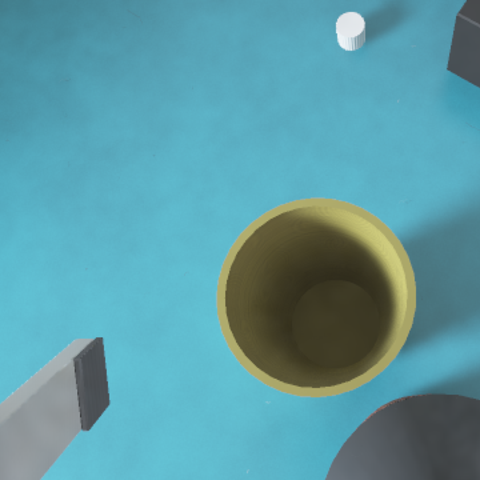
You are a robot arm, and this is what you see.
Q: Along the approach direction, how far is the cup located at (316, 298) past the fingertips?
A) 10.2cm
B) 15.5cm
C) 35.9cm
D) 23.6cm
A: B)
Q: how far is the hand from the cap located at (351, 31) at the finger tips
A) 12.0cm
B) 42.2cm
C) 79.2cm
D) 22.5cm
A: D)
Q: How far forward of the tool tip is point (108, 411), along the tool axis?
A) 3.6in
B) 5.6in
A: B)
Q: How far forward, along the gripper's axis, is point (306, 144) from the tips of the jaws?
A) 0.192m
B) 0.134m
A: A)
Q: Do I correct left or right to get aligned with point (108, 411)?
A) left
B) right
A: A)
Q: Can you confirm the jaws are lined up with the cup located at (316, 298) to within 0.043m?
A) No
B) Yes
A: B)
